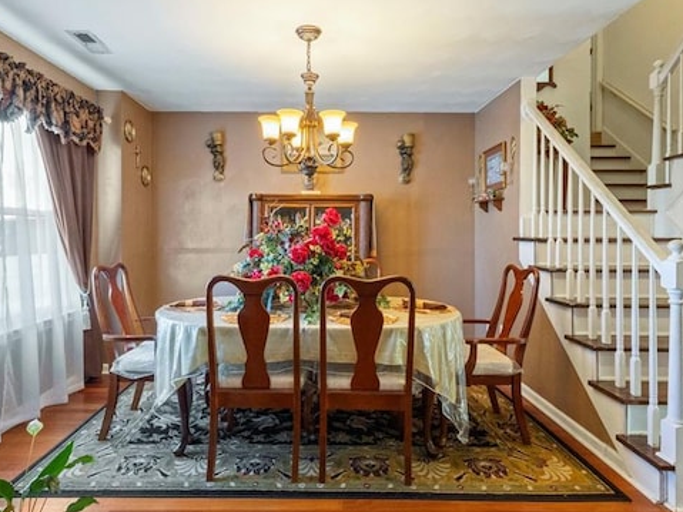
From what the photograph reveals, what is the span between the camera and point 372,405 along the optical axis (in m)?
2.31

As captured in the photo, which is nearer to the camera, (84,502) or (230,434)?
(84,502)

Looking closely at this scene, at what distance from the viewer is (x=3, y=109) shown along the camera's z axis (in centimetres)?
268

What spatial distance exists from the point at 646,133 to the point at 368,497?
4.15m

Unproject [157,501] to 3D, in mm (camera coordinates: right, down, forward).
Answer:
(-826, 1099, 2168)

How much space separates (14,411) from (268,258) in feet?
6.22

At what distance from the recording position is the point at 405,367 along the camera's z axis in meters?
2.34

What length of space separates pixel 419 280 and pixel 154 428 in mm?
2805

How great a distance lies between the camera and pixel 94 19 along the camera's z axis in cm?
258

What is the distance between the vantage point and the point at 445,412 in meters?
2.49

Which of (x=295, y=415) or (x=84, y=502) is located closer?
(x=84, y=502)

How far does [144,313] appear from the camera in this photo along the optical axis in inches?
178

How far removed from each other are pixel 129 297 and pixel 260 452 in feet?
4.23

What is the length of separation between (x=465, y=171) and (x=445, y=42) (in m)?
1.99

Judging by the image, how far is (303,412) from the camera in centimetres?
284

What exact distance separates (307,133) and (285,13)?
66cm

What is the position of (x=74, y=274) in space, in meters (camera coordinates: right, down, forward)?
(-1.98, 0.14, 3.53)

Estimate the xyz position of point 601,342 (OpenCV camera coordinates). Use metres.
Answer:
(1.44, 0.48, 2.74)

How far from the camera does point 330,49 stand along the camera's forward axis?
9.99ft

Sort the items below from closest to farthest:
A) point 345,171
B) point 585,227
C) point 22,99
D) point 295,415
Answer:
point 295,415
point 22,99
point 585,227
point 345,171

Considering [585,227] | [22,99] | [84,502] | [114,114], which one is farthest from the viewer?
[114,114]

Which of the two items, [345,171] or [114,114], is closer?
[114,114]

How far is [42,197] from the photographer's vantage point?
10.7 feet
